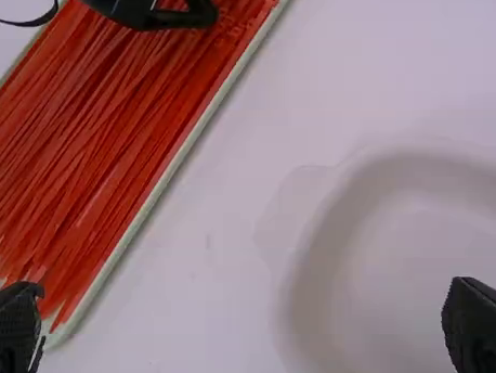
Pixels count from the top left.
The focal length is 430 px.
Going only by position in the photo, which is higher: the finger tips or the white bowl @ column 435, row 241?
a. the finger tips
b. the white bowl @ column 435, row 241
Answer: b
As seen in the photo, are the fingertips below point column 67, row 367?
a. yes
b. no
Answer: b
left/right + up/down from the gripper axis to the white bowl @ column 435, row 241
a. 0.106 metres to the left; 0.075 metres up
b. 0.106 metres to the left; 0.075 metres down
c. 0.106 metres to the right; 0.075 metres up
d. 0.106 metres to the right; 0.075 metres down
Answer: d
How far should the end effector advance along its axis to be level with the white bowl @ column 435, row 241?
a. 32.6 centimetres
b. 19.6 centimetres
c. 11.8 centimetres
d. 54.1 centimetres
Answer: c
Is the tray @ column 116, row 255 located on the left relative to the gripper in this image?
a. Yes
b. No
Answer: a
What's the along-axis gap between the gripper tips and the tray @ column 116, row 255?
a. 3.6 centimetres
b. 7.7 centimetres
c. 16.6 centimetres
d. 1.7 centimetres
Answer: c
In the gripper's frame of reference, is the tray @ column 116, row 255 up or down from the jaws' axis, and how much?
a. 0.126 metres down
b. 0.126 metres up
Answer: a
